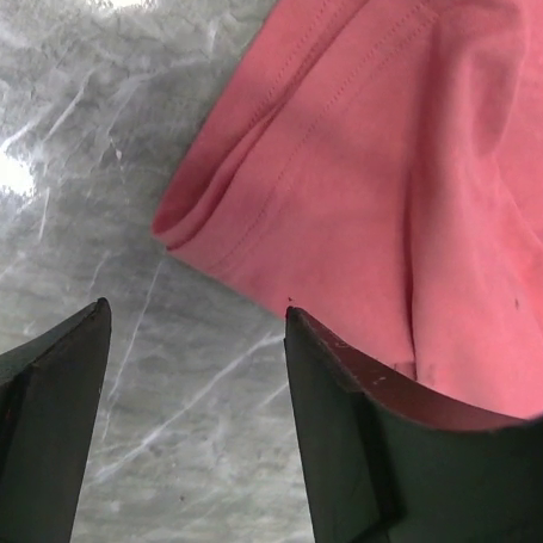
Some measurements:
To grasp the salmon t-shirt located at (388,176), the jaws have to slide right.
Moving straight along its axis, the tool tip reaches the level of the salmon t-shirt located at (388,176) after 0.068 m.
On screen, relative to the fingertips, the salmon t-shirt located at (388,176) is higher.
